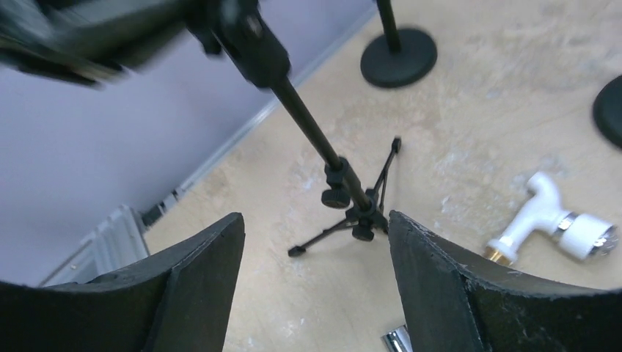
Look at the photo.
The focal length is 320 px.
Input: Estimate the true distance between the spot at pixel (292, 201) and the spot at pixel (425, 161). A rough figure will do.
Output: 7 inches
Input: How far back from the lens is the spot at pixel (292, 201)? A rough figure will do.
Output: 17 inches
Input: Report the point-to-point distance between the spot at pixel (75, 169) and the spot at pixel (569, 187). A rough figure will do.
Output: 25 inches
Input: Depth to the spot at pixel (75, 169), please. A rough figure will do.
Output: 18 inches
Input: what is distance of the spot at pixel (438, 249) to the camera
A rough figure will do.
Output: 4 inches
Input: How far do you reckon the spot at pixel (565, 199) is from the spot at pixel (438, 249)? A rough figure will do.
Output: 12 inches
